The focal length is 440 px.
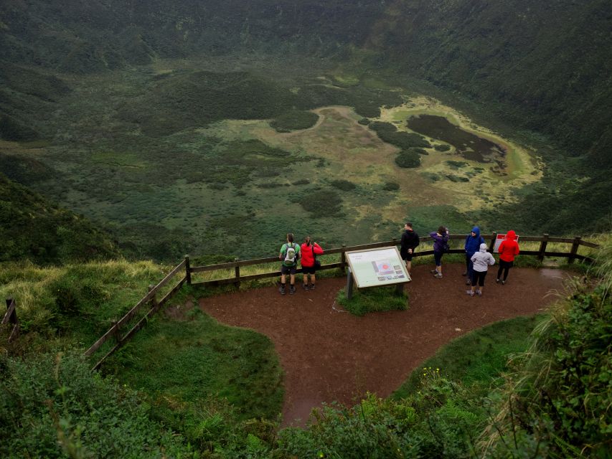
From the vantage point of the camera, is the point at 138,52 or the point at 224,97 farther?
the point at 138,52

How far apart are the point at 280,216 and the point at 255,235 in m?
2.81

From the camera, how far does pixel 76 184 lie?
31.1 metres

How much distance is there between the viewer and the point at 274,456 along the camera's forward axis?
5.81 meters

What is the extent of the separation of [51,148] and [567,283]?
39880mm

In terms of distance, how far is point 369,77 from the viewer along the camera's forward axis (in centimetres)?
5923

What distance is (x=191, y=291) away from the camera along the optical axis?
1159 centimetres

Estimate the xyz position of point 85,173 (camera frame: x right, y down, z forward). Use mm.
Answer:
(-16669, -4258, 33127)

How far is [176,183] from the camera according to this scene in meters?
32.2

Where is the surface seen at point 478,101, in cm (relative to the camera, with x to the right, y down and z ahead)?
(2009, -1495, 5202)

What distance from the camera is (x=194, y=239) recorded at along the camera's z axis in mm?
25149

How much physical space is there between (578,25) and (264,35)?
1786 inches

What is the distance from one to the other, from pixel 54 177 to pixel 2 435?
3151 centimetres

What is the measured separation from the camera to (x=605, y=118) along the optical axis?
127 ft

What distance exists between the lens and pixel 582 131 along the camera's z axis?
40.0m

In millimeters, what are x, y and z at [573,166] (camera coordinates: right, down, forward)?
(21911, -5141, 36642)

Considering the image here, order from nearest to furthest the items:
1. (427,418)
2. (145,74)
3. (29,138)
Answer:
(427,418), (29,138), (145,74)

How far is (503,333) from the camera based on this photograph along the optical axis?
10662 mm

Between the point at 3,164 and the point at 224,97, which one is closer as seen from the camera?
the point at 3,164

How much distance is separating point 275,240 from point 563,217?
1745cm

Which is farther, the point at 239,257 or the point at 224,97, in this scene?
the point at 224,97

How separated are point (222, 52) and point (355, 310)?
219 feet

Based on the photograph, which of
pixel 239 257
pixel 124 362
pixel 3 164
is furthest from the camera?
pixel 3 164
